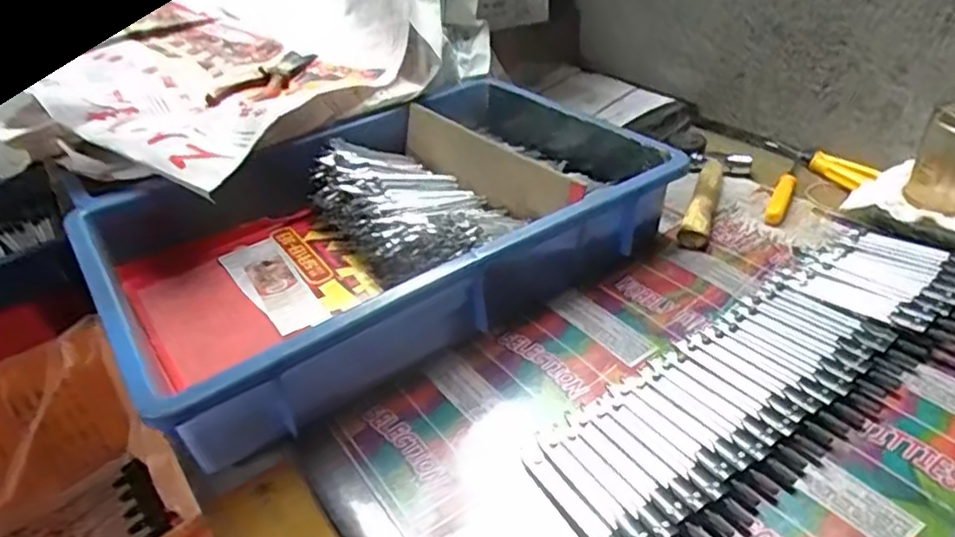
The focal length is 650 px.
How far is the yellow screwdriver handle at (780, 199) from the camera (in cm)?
59.1
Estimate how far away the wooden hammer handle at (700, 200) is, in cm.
59.1
